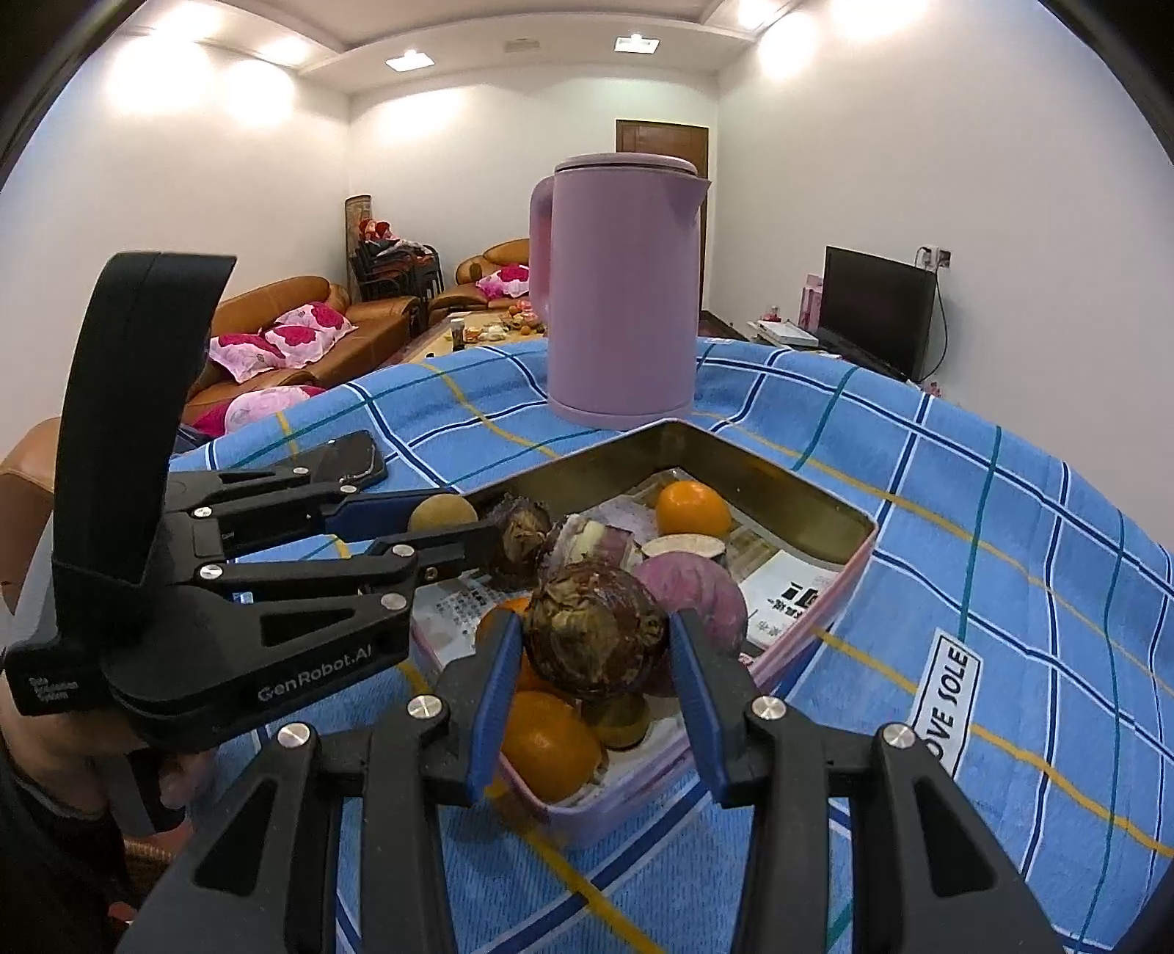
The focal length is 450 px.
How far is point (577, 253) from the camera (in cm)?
31.2
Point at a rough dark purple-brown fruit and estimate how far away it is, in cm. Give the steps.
Location: (593, 627)
Opposite edges: (533, 593), (652, 667)
Size in the image = sqrt((652 - 533)^2 + (667 - 593)^2) = 140 px
Real size ≈ 3.9 cm
Depth = focal length * real size / size in the image = 450 * 3.9 / 140 = 12.5 cm
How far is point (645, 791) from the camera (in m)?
0.118
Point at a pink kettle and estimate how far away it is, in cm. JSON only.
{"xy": [613, 220], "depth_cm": 28.5}
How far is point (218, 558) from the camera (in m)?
0.096
